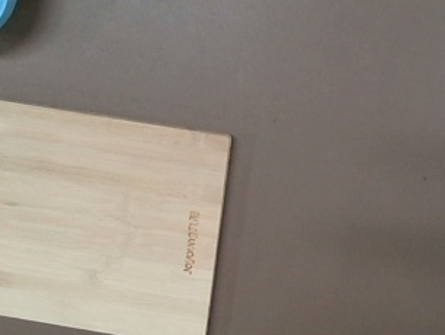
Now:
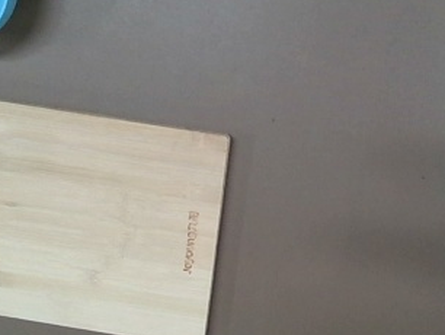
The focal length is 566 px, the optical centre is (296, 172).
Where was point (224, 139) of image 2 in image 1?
[225, 138]
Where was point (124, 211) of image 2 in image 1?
[124, 211]
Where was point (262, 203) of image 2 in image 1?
[263, 203]
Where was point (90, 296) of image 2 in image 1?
[91, 296]
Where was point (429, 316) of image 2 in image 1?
[431, 317]
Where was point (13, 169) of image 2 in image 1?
[13, 169]
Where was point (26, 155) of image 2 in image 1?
[26, 154]
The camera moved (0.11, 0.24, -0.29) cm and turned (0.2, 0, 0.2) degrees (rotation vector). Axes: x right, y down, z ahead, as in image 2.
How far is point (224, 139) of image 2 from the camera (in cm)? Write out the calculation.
Match in image 1: (225, 138)
Lens distortion: small
Corrected for the turn = (225, 138) rotated by (-0.2, 0, -0.2) degrees = (225, 140)
Parallax in x = 225 - 224 = 1 px, too small to triangulate
Estimated depth ≈ 57.5 cm
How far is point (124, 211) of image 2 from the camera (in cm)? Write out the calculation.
Match in image 1: (124, 211)
Lens distortion: small
Corrected for the turn = (124, 211) rotated by (-0.2, 0, -0.2) degrees = (124, 214)
Parallax in y = 214 - 211 = 3 px, too small to triangulate
Estimated depth ≈ 59.5 cm
